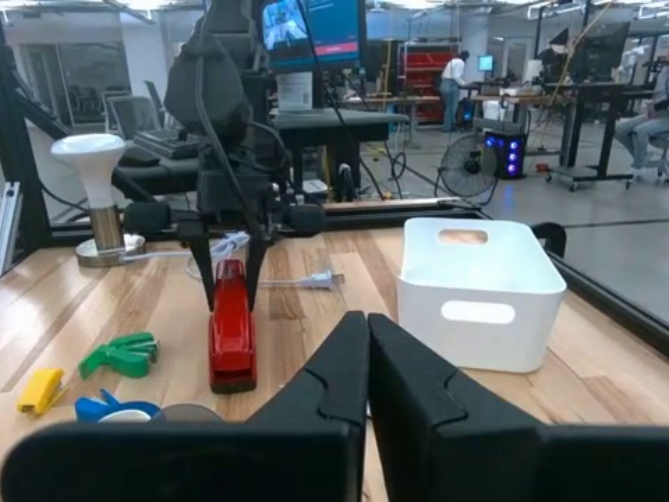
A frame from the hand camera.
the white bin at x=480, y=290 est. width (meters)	0.130
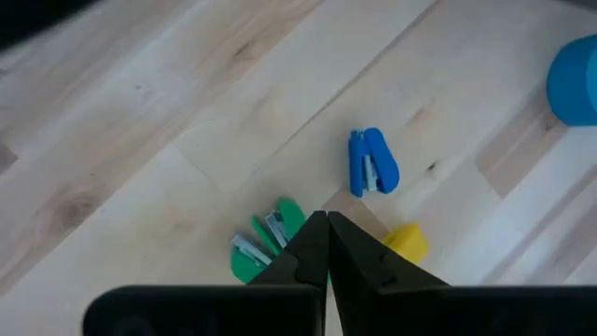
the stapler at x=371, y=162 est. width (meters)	0.026
